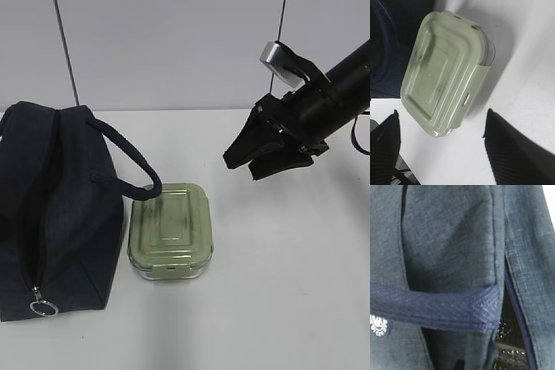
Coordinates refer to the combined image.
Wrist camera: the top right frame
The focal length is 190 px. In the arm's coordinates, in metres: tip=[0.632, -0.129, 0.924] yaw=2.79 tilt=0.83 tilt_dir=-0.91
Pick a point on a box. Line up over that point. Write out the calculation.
Box: pixel (443, 73)
Going straight down, the gripper lands at: (519, 104)
Offset right in the image ≈ -0.064 m
Offset up in the image ≈ 0.036 m
Image right, in the arm's axes = (cos(yaw), sin(yaw)) = (cos(2.79), sin(2.79)) = (-0.939, 0.344)
Image up, in the arm's axes = (-sin(yaw), cos(yaw)) = (-0.344, -0.939)
Move = offset right × image right + offset up × image up = -0.064 × (-0.939, 0.344) + 0.036 × (-0.344, -0.939) = (0.048, -0.056) m
New position = tip + move = (0.632, -0.129) + (0.048, -0.056) = (0.680, -0.185) m
Distance to move = √(0.048² + (-0.056)²) = 0.074 m
Lined up to begin with (within 0.02 m)? 0.074 ≥ 0.02, so no
